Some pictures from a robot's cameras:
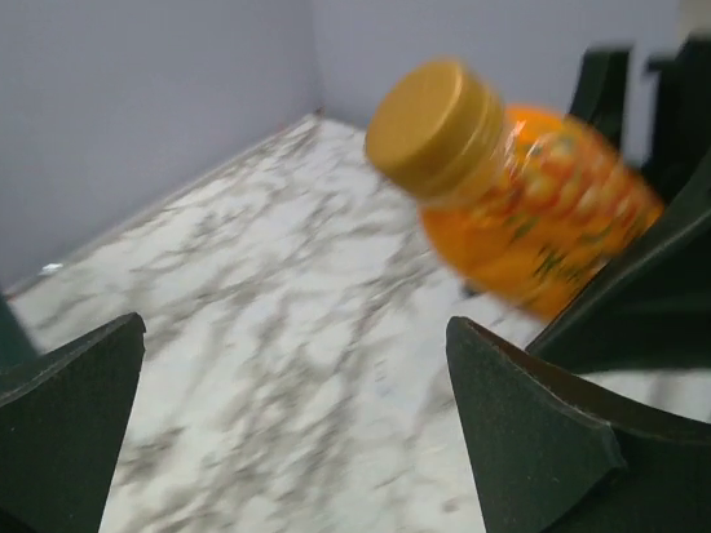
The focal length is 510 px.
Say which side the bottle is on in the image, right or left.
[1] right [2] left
[1]
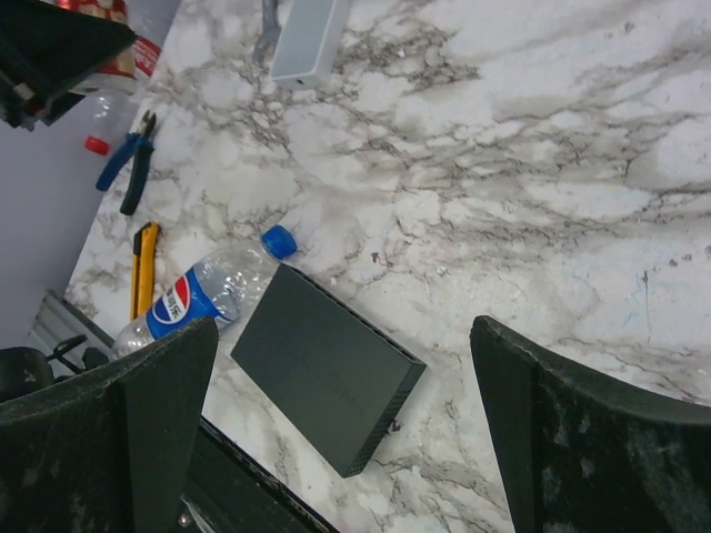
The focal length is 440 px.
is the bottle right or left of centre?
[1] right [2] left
[2]
